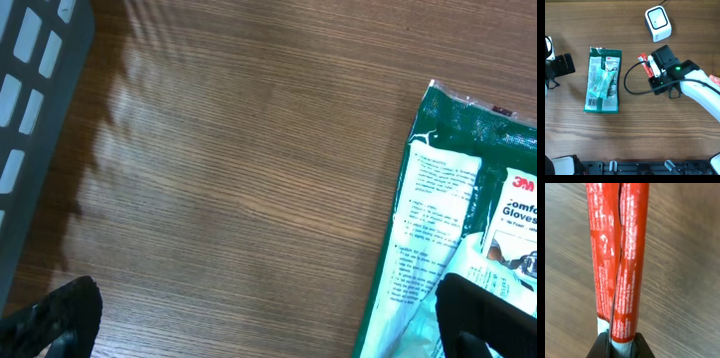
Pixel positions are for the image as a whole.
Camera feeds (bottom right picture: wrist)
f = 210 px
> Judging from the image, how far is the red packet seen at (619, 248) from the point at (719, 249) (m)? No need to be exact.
approximately 0.11 m
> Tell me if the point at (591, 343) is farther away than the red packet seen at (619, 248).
yes
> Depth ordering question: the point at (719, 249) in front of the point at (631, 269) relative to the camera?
no
